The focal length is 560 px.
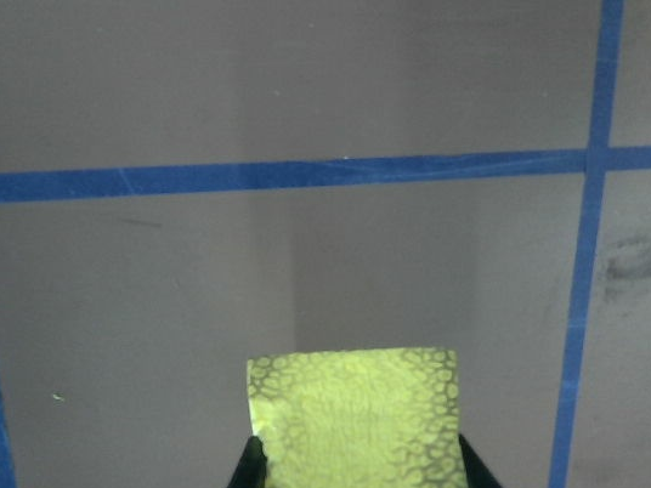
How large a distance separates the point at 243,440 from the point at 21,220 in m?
0.121

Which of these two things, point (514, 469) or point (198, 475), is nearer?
point (198, 475)

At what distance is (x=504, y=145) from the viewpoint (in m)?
0.227

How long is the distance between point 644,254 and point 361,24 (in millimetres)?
164

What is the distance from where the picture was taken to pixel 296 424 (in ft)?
0.457

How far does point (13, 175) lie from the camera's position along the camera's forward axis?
0.187m

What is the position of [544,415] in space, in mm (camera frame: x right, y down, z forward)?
(103, 81, 265)

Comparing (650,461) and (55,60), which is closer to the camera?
(55,60)

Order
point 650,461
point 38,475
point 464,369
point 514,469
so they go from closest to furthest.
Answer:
point 38,475 → point 464,369 → point 514,469 → point 650,461

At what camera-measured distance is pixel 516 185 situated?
23.3cm

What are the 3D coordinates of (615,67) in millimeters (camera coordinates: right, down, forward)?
(117, -71, 231)

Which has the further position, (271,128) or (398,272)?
(398,272)

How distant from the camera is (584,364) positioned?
26.3 centimetres

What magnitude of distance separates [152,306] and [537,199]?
0.161 meters

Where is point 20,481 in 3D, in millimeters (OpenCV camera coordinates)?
(-118, 92, 211)

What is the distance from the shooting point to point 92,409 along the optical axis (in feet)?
0.694

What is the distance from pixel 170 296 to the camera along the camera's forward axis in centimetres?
20.9

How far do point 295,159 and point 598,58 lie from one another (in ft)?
0.423

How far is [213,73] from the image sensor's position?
0.195m

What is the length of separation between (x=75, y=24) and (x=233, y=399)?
14.8 centimetres

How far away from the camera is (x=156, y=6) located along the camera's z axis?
186mm

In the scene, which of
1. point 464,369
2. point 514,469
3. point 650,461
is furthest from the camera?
point 650,461

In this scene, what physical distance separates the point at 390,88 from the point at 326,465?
0.138 metres
